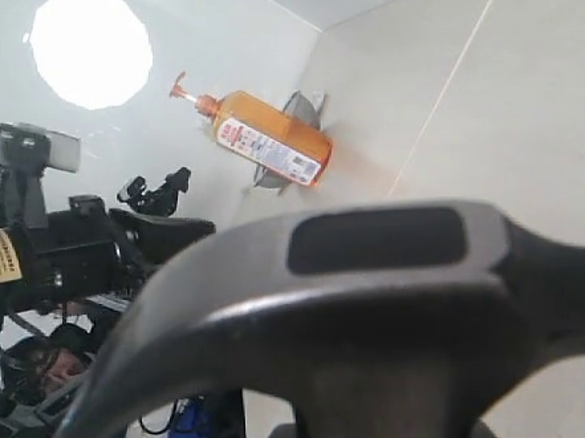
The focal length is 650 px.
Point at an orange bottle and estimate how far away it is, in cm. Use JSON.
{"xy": [256, 130], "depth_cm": 109.3}
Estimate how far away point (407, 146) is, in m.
0.78
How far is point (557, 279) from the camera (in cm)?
7.4
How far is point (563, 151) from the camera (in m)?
0.47
